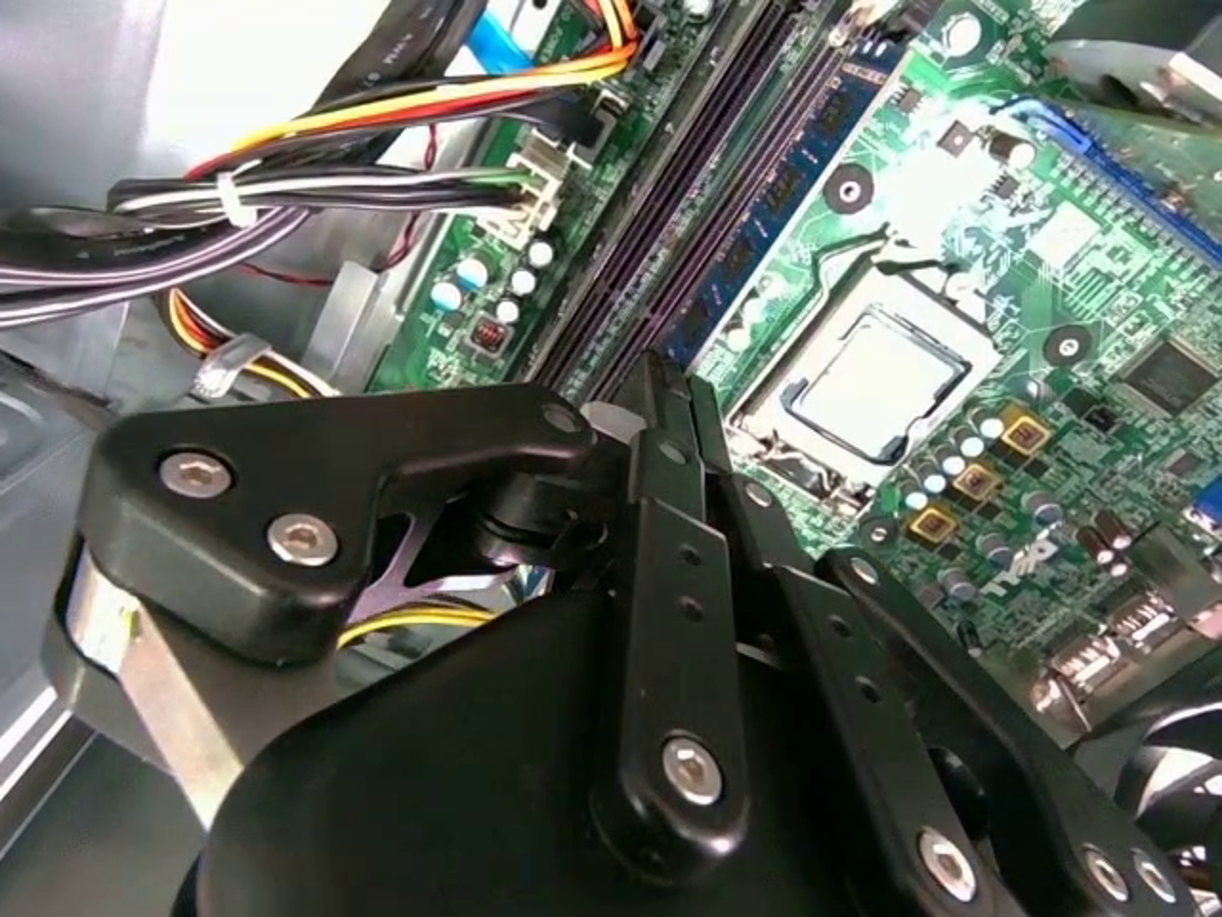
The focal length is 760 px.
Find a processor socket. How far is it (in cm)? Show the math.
Location: (888, 358)
Opposite edges: (808, 458), (940, 295)
Span in pixels = √((940 - 808)² + (458 - 295)²) = 210 px
Real span ≈ 5.6 cm
Distance = focal length × real span / span in pixels = 760 × 5.6 / 210 = 20.3 cm
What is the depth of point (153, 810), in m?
0.21
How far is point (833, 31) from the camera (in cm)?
16.2
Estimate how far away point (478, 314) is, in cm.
20.0
